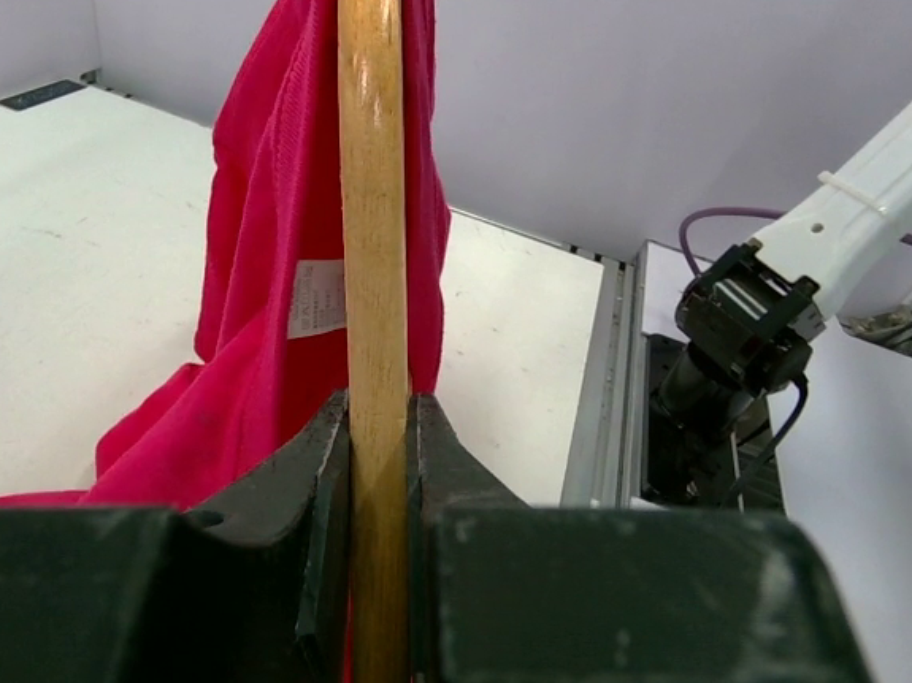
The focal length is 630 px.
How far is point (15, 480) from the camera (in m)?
0.357
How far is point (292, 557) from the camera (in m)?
0.065
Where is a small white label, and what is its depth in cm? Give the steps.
Location: (319, 292)
Edges: (316, 260), (316, 335)
Apparent span = 335 − 260 = 75 px
True span ≈ 2.0 cm
Depth = focal length × true span / apparent span = 630 × 2.0 / 75 = 16.8 cm
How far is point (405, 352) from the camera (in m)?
0.116
